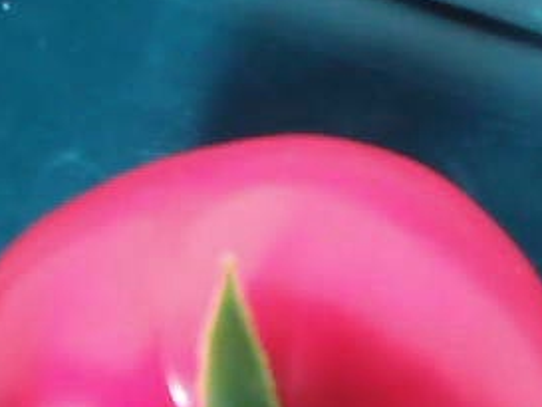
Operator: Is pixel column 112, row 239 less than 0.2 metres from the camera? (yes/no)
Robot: yes
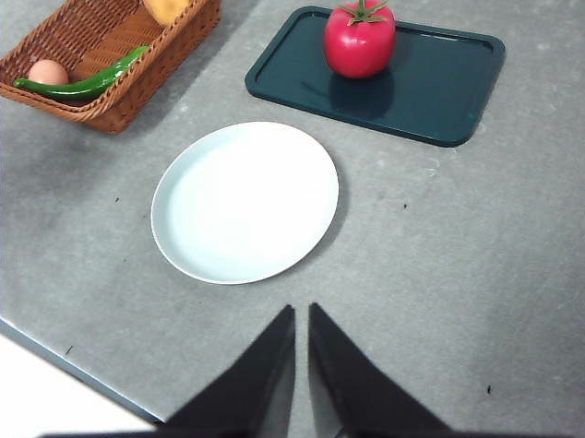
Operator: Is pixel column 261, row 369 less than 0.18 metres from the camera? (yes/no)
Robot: yes
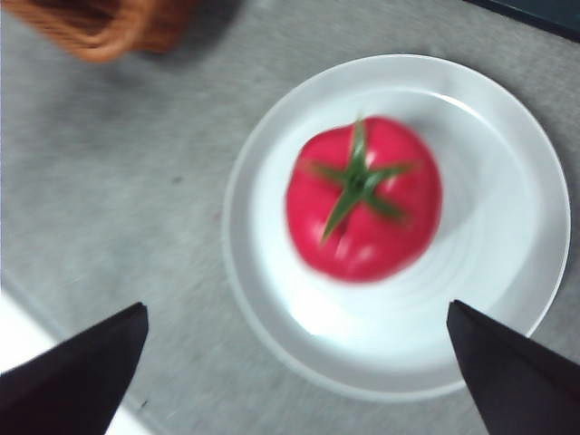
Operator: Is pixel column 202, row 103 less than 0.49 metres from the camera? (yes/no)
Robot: yes
